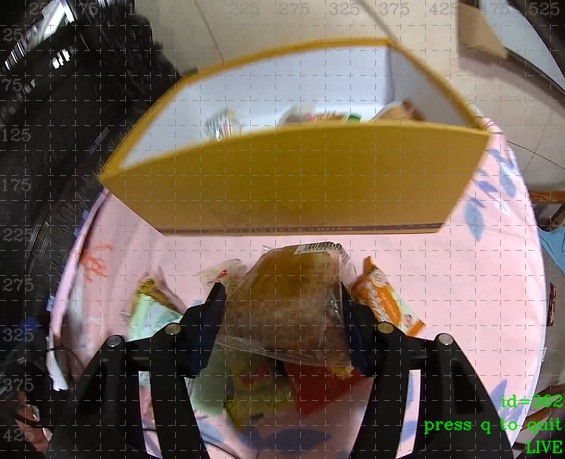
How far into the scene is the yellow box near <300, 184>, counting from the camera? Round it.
14 centimeters

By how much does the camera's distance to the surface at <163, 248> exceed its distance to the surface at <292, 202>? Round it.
9 centimeters

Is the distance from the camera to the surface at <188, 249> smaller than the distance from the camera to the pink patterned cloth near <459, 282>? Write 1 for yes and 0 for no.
0

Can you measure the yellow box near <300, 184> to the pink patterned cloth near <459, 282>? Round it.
17 centimeters

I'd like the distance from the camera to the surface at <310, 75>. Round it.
25 centimeters

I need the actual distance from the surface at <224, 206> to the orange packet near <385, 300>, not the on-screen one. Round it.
14 centimeters

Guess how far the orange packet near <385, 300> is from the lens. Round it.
14 centimeters

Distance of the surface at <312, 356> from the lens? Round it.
9 centimeters

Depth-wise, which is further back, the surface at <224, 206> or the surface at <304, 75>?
the surface at <304, 75>

